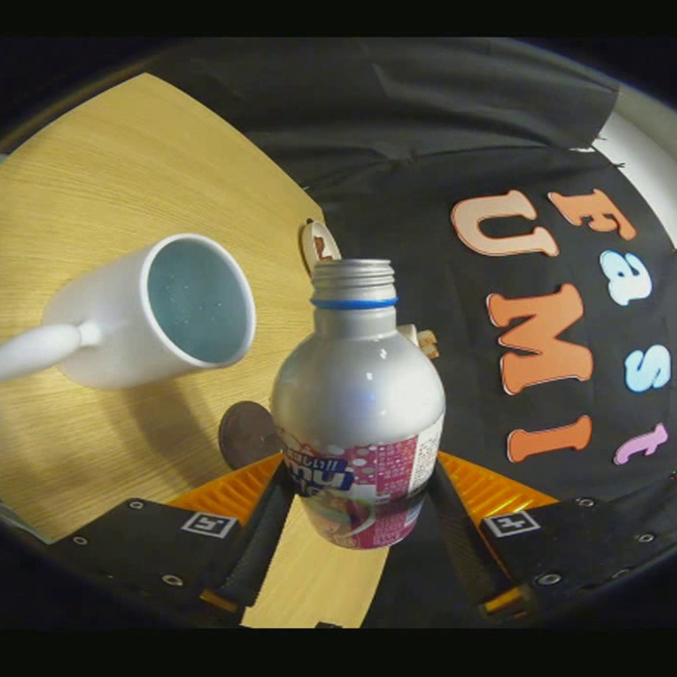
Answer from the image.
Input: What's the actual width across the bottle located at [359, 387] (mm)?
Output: 63 mm
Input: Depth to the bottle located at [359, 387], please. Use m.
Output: 0.097 m
